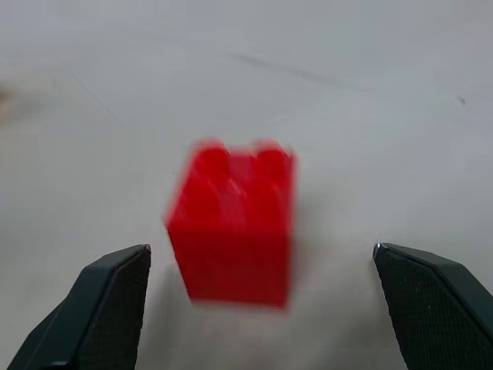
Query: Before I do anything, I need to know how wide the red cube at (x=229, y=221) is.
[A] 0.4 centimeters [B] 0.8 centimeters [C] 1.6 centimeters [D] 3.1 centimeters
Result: [D]
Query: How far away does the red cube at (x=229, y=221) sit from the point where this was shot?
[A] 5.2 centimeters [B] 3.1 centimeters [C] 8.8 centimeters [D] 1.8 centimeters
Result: [C]
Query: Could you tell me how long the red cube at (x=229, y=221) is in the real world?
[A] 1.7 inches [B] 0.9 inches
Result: [A]
